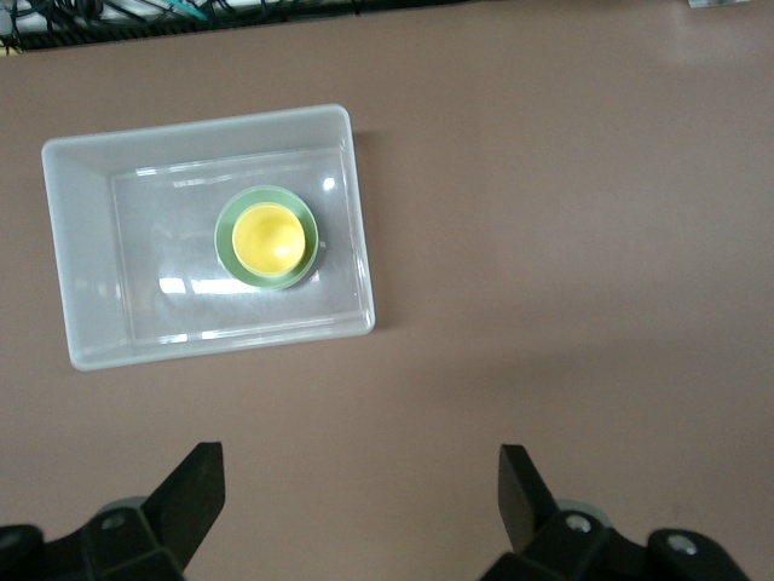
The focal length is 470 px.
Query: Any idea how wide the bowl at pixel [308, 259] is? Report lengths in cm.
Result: 12.2 centimetres
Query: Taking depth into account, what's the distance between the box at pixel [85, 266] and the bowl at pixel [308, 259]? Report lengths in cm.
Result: 24.9 centimetres
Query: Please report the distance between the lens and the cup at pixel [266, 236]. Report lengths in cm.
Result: 55.2 centimetres
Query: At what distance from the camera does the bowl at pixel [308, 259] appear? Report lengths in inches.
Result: 22.1 inches
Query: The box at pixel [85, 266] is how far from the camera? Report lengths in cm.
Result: 52.2 centimetres
